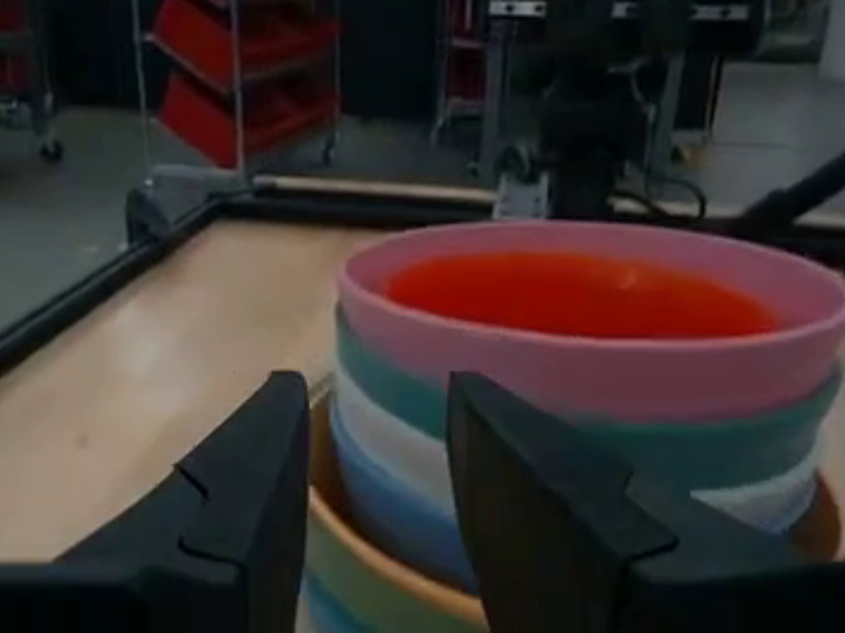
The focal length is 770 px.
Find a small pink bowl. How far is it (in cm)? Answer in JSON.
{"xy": [720, 377], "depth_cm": 18.1}
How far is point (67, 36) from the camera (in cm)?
448.6
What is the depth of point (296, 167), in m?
3.480
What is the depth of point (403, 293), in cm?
27.7
